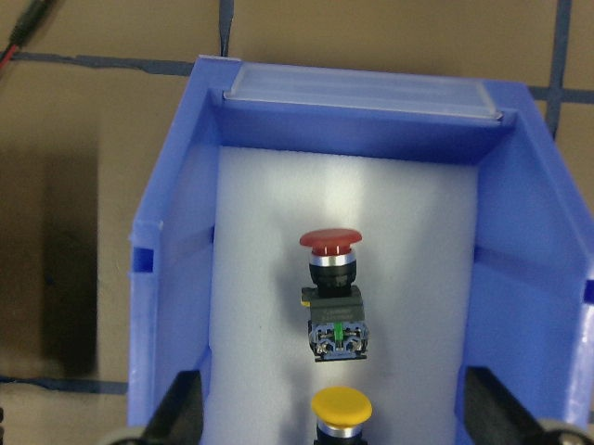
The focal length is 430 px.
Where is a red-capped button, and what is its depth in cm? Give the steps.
Location: (327, 241)
Opposite edges: (300, 241), (357, 241)
Span in pixels = 357 − 300 = 57 px
Physical span ≈ 3.6 cm
Depth = focal length × physical span / span in pixels = 430 × 3.6 / 57 = 27.2 cm
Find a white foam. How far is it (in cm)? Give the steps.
Location: (413, 209)
Opposite edges: (213, 295), (464, 312)
Span in pixels = √((464 − 213)² + (312 − 295)²) = 252 px
Physical span ≈ 16.9 cm
Depth = focal length × physical span / span in pixels = 430 × 16.9 / 252 = 28.8 cm
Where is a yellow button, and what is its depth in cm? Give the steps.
Location: (341, 407)
Opposite edges: (312, 407), (371, 407)
Span in pixels = 371 − 312 = 59 px
Physical span ≈ 3.7 cm
Depth = focal length × physical span / span in pixels = 430 × 3.7 / 59 = 27.0 cm
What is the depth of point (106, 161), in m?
0.315
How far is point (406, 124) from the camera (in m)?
0.250
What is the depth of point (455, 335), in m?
0.291
